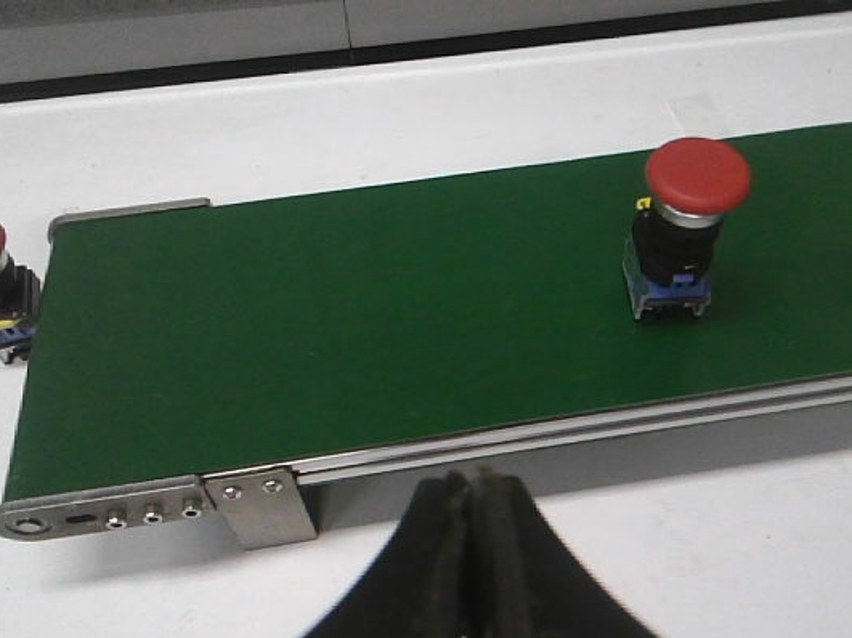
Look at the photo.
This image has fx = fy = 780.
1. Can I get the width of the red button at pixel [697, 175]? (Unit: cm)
3.6 centimetres
